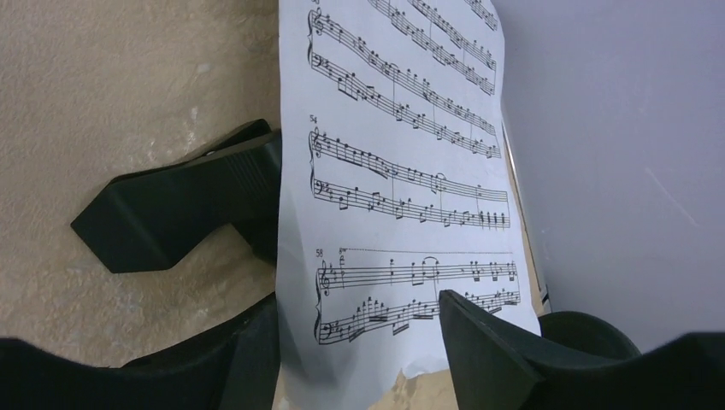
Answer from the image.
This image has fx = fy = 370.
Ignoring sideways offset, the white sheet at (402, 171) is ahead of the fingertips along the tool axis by 69 mm.
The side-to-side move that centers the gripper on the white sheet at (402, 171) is 20 mm to the right.
